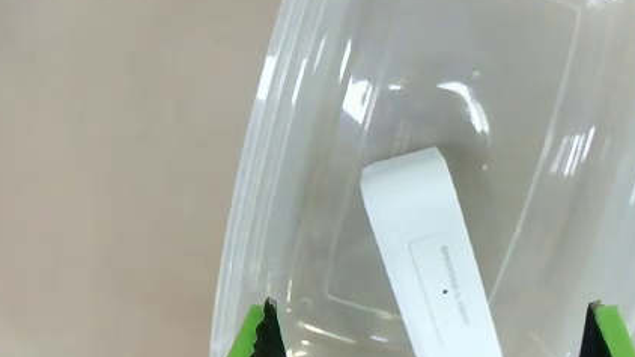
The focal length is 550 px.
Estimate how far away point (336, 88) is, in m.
0.33
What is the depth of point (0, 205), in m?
0.35
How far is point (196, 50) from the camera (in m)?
0.34
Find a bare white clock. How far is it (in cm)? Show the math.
Pixel: (434, 267)
Opposite edges: (390, 282), (475, 256)
Apparent size = sqrt((475 - 390)^2 + (282 - 256)^2) = 89 px
Real size: about 4.7 cm
Distance from the camera = focal length * real size / apparent size = 550 * 4.7 / 89 = 29.0 cm
